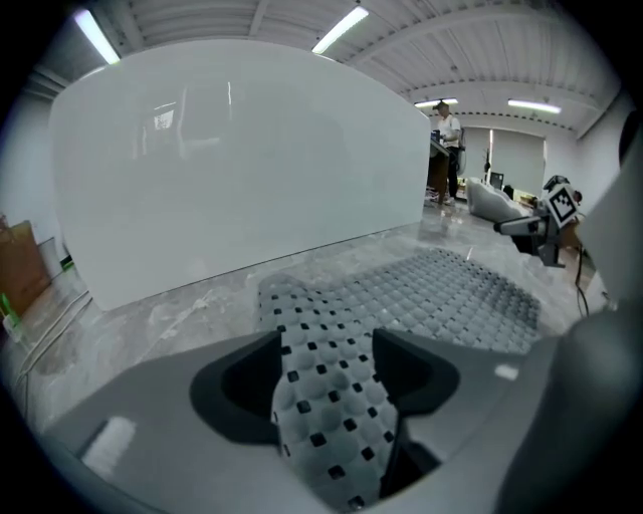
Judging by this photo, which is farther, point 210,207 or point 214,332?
point 210,207

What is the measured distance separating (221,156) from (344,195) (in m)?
0.32

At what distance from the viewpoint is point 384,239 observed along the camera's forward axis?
1.633 ft

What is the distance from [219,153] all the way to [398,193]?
599 mm

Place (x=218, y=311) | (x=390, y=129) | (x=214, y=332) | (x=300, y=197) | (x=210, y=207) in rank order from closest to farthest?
(x=214, y=332), (x=218, y=311), (x=210, y=207), (x=300, y=197), (x=390, y=129)

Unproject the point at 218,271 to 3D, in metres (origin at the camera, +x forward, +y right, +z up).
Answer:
(0.307, -0.244, -0.038)

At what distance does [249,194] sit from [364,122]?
382mm

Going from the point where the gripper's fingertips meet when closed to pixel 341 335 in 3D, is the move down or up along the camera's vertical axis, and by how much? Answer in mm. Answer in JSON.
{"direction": "down", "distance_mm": 47}

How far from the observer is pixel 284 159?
294 millimetres

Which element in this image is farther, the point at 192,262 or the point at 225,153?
the point at 192,262

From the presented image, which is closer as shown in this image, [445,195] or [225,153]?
[225,153]

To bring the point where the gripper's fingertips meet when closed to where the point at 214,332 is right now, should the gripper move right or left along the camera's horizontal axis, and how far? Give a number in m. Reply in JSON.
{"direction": "left", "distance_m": 0.165}

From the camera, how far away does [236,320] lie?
19.9 centimetres

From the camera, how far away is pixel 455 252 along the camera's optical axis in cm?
38.8

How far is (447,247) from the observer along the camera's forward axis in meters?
0.43

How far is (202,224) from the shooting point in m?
0.25

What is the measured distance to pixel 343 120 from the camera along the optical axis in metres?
0.32

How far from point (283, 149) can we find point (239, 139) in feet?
0.31

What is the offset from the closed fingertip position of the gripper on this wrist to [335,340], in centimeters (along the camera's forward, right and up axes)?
(5.6, 0.5, -4.9)

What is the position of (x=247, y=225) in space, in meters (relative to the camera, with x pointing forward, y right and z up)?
(0.309, -0.168, 0.065)

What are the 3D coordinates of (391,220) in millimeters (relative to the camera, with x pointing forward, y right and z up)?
(589, 277, 144)

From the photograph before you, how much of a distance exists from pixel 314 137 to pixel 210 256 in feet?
1.19

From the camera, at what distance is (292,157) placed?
0.30 metres

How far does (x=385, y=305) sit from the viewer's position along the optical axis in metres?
0.23

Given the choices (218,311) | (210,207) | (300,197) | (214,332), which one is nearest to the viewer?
(214,332)

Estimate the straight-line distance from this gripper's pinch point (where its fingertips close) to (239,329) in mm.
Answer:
157

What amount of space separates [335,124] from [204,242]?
0.42m
